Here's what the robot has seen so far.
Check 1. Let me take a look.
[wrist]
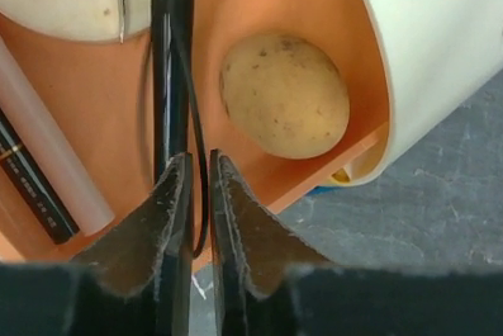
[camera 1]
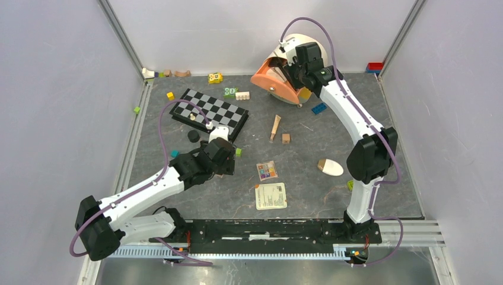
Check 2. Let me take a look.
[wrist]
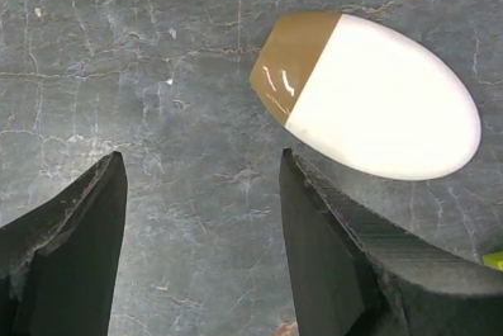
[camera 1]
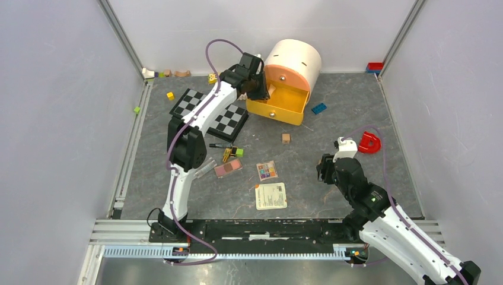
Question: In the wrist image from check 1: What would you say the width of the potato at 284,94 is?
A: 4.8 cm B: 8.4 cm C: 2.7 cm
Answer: A

